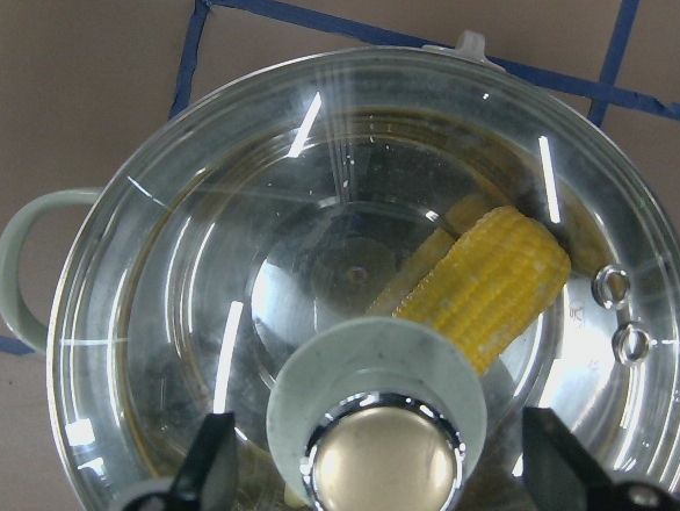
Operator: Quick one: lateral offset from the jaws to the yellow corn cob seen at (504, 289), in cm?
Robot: right 6.2
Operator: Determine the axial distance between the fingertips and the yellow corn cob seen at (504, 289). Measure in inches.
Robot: 3.2
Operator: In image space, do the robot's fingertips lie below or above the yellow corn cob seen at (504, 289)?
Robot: below
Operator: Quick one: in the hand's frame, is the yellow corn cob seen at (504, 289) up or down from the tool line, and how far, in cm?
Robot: up 2.4
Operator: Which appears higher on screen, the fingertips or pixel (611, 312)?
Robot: pixel (611, 312)
